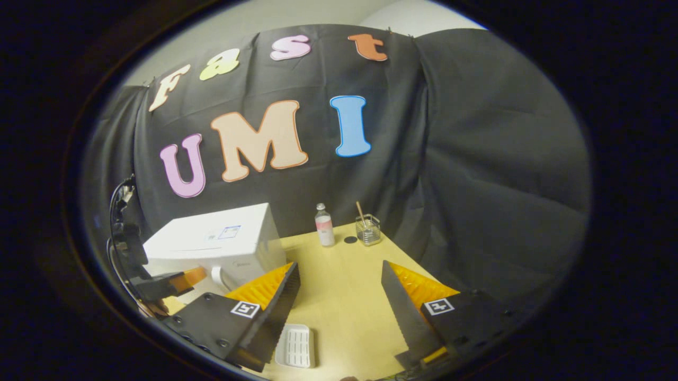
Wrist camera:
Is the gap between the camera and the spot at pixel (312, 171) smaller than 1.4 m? Yep.
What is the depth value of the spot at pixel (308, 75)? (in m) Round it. 0.53
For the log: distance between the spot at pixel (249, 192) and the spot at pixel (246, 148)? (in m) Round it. 0.20
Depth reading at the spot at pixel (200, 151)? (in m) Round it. 0.52
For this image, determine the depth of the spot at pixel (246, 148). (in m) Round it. 0.58
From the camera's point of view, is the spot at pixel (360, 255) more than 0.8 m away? Nope.
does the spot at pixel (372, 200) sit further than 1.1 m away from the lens Nope.
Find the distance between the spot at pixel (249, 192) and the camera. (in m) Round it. 0.64
